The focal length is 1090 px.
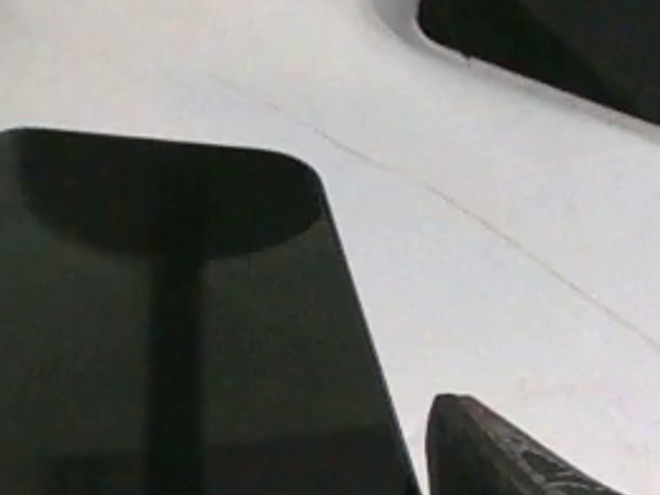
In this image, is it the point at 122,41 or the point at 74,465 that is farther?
the point at 122,41

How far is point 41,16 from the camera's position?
0.991 ft

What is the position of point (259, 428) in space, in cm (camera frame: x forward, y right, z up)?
(14.9, -1.0, -2.5)

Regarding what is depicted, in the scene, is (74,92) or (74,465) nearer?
(74,465)

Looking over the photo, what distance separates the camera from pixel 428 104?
330 millimetres

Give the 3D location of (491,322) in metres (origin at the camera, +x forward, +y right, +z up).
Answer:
(0.331, 0.046, -0.022)

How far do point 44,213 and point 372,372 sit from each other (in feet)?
0.21

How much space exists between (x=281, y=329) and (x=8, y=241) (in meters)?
0.05

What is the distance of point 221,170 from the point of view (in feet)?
0.69

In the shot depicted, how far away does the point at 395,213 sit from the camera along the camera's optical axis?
32.5cm

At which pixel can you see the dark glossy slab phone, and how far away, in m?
(152, 304), 0.169 m

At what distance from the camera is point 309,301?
178 millimetres

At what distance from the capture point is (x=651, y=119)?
34.0 centimetres

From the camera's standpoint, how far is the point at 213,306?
17.1 cm

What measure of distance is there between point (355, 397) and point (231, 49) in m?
0.18

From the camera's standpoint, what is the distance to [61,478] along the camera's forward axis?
13.4 cm

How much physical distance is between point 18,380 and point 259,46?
18.8cm
